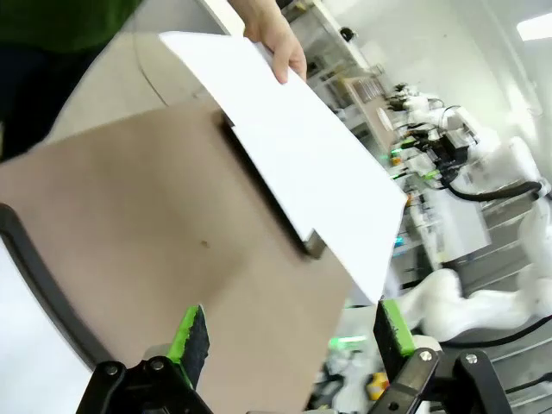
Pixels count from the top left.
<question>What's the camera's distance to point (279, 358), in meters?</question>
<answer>That's 0.510 m.</answer>
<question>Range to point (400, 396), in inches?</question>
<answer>That's 2.9 in.</answer>
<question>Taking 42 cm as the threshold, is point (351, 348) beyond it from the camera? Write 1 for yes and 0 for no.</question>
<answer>1</answer>
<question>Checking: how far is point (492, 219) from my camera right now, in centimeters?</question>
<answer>Roughly 479.8 cm from the viewpoint.</answer>
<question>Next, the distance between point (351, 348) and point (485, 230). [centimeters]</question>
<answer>My estimate is 210.7 cm.</answer>
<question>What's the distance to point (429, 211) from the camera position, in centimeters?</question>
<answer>It's about 257.1 cm away.</answer>
